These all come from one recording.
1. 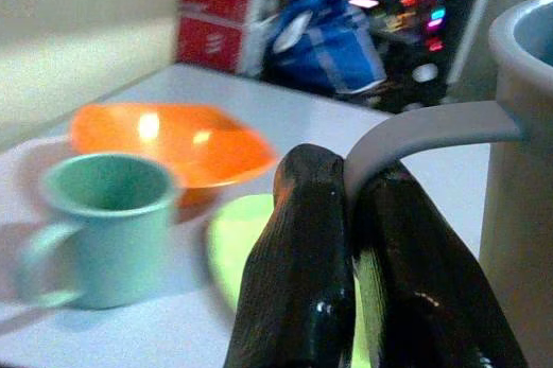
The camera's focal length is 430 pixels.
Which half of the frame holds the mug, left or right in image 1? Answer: left
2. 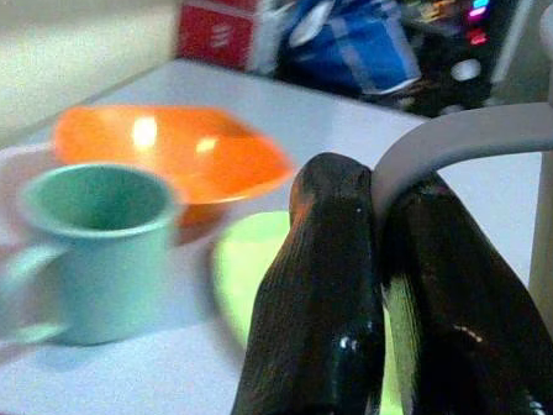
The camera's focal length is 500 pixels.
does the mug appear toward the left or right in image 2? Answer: left
